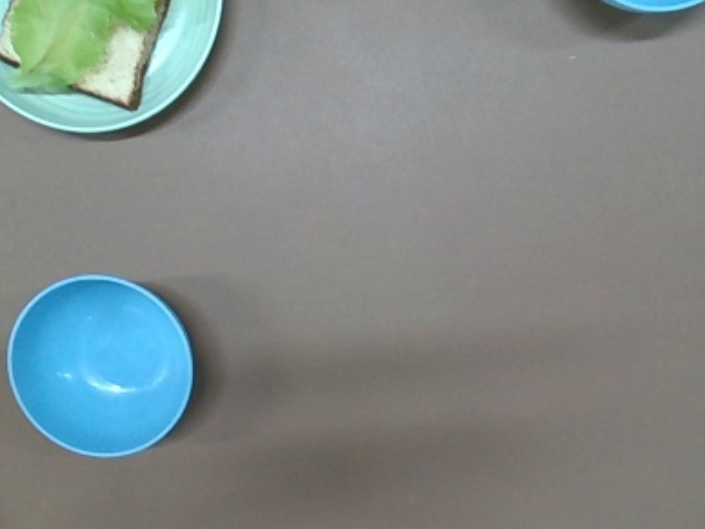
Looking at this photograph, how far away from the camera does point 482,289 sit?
21.36 inches

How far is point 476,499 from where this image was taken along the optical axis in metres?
0.56

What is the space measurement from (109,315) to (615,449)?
0.41 meters

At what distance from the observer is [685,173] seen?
1.746 feet

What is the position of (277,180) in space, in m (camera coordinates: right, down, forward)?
(-0.057, -0.062, 0.539)

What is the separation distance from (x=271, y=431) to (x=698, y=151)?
388 mm

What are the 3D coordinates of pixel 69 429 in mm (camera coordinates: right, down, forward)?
(-212, 124, 516)

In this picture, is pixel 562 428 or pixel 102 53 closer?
pixel 102 53

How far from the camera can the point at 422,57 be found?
52.9 centimetres

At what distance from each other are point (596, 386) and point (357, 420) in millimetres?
191

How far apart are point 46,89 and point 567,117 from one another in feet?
1.25

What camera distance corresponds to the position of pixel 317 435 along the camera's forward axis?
1.821ft

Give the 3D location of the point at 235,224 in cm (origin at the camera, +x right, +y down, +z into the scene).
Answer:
(-8.9, -2.9, 54.2)

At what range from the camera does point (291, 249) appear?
21.37 inches

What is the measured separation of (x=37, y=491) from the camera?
1.851ft

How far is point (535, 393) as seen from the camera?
0.55 metres

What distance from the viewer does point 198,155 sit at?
0.54m

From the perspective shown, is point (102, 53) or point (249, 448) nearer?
point (102, 53)

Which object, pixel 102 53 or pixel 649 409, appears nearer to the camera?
pixel 102 53

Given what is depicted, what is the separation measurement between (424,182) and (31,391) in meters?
0.33

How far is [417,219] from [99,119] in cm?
24.4
